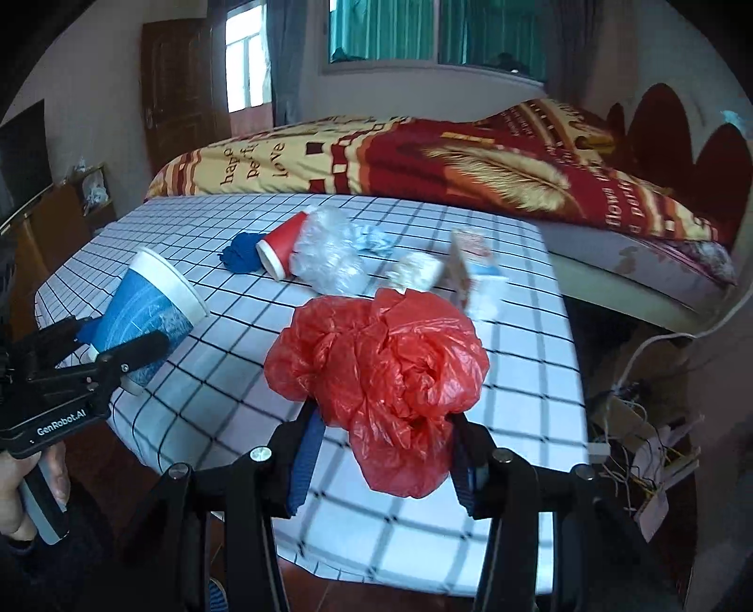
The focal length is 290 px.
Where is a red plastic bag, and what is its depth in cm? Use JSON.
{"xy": [385, 364], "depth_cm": 9.3}
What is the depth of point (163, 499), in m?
0.048
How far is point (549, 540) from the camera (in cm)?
11.6
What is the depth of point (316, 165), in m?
0.547
